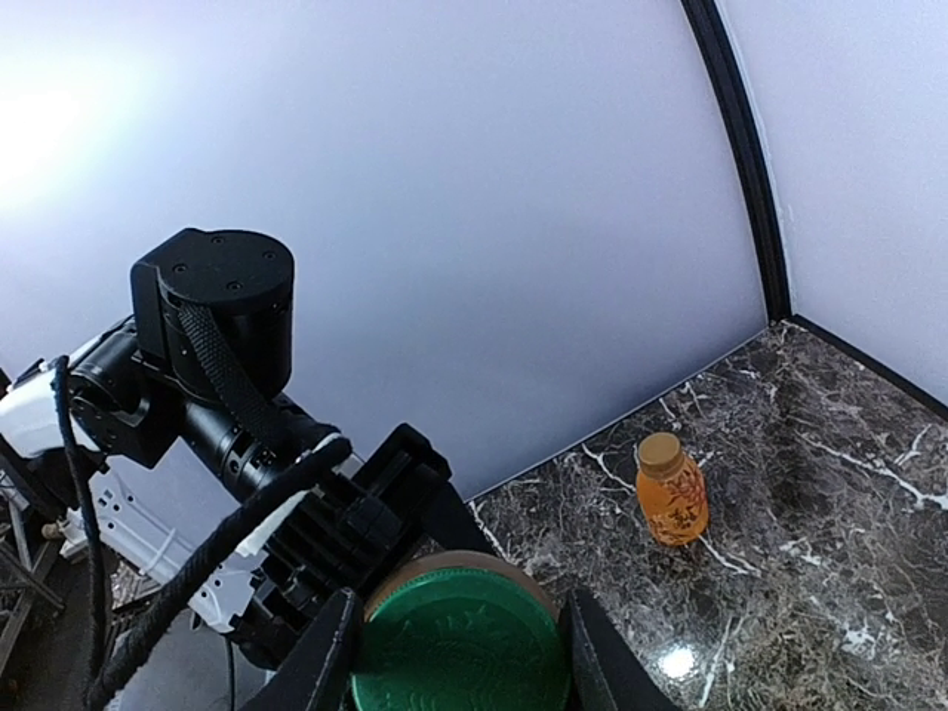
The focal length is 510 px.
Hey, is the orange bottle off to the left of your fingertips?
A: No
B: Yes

A

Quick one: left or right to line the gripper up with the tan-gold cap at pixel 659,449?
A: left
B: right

B

